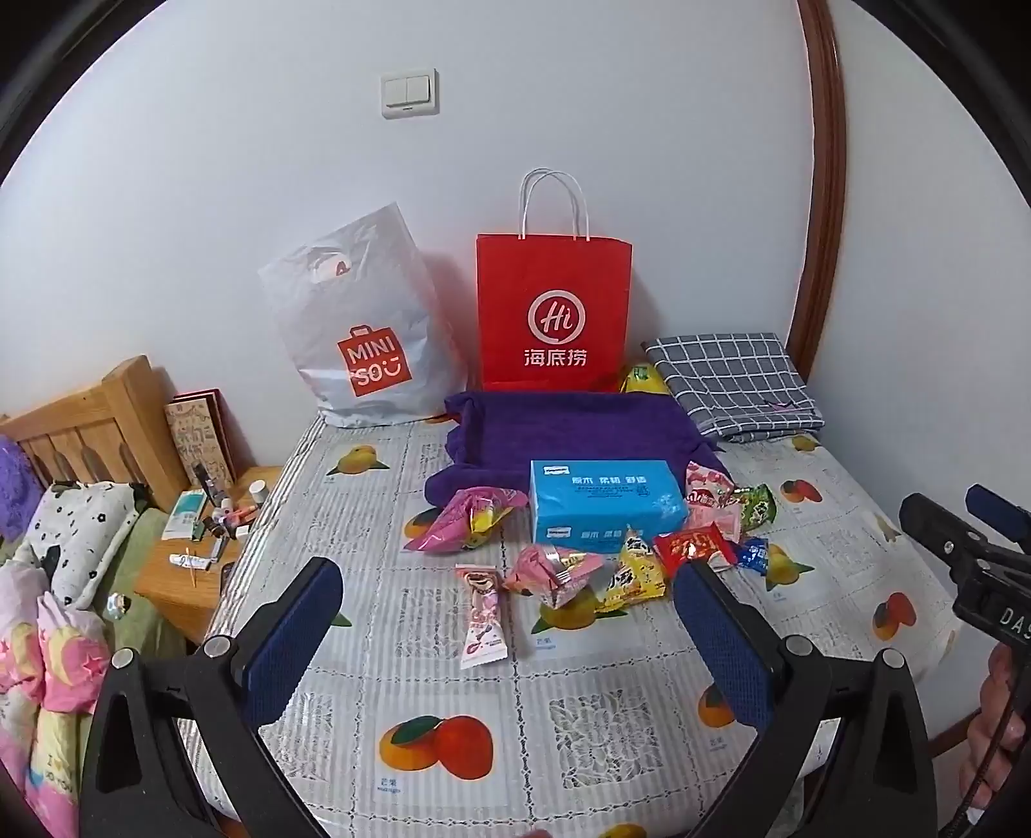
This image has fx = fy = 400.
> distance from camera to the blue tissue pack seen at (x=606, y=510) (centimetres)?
Approx. 36.3 centimetres.
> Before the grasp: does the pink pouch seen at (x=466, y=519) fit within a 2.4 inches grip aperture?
Yes.
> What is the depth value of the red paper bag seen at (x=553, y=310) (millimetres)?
Approx. 551 millimetres.
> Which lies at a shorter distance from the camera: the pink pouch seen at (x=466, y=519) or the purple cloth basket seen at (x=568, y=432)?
The pink pouch.
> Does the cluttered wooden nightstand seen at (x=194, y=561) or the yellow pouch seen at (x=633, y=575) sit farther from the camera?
The cluttered wooden nightstand.
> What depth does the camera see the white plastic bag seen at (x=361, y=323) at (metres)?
Approx. 0.495 metres.
